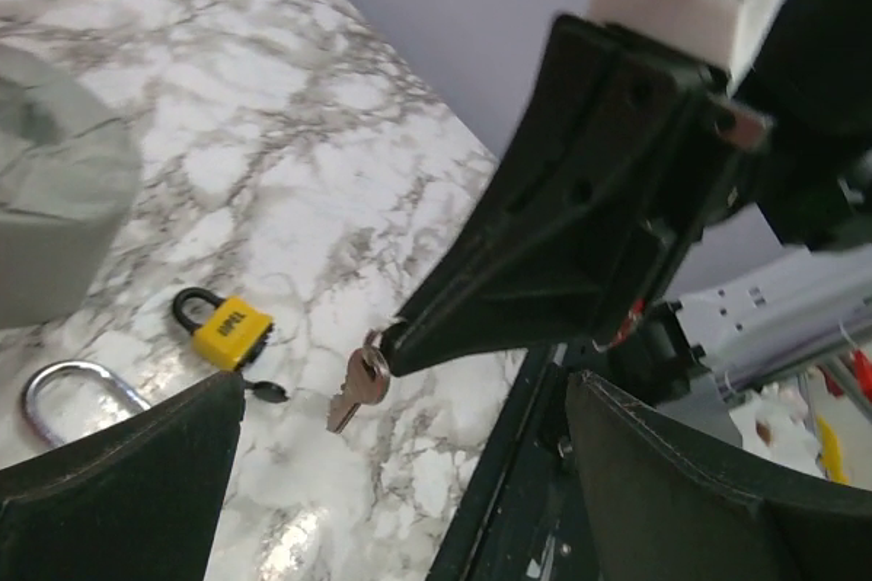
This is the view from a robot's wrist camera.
Operator: Tell me: does a rightward step of the gripper take it away from the padlock at [230, 340]? Reply YES or NO.
Robot: YES
Operator: Along the image's horizontal axis, which side of the jaws does the key at [367, 380] fall on?
Robot: left
Operator: In the frame, are the jaws right or left of the silver shackle at [124, 393]?
Robot: right
Operator: So to get the key at [367, 380] to the padlock at [230, 340], are we moving it closer to the camera or farther from the camera?
Robot: farther
Operator: In this wrist-camera image, is the key at [367, 380] closer to the camera than the silver shackle at [124, 393] or farther from it?
Robot: closer
